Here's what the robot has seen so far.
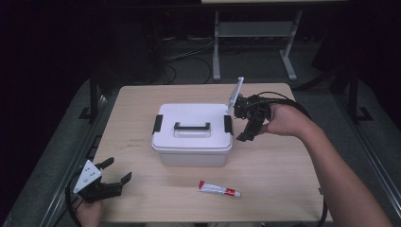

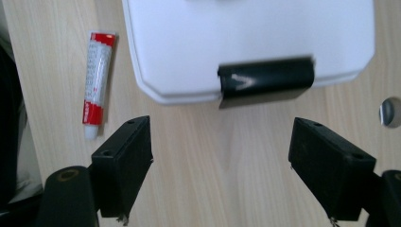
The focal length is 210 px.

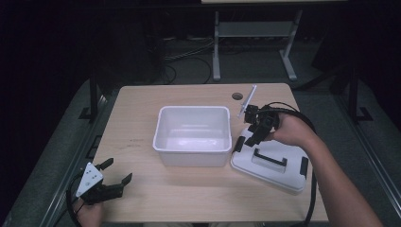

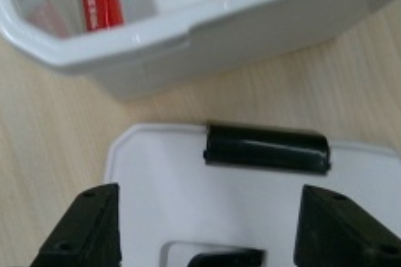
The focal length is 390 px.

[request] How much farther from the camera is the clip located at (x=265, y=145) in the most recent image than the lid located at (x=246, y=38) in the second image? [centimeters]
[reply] 7.5 cm
